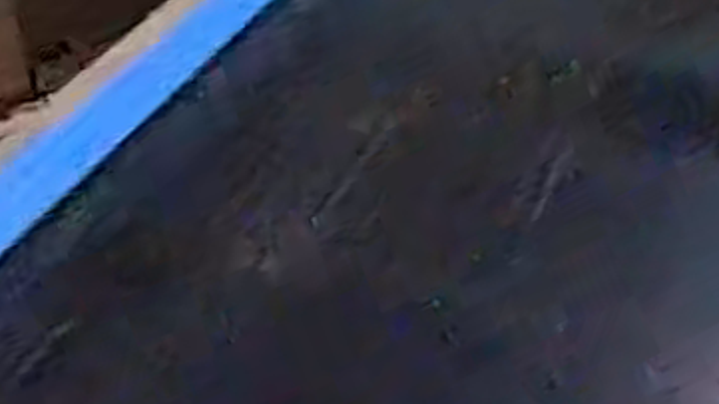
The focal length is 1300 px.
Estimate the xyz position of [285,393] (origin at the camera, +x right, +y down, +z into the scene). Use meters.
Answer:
(-0.059, 0.153, 1.029)

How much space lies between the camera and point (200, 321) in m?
1.038

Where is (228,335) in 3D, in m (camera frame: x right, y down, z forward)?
(-0.105, 0.107, 1.036)

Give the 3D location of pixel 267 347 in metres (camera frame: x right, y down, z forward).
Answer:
(-0.074, 0.117, 1.038)

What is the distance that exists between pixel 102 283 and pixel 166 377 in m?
0.091

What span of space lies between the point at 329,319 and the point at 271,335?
0.049 metres

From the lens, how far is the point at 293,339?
103.0 cm

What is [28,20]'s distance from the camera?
268.0 cm

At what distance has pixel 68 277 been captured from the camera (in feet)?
3.358

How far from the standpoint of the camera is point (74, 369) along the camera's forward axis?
104.6 cm

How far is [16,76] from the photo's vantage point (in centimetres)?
275.0

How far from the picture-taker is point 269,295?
1.029 meters

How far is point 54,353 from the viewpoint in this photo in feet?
3.434

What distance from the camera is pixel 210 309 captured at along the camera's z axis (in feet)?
3.400
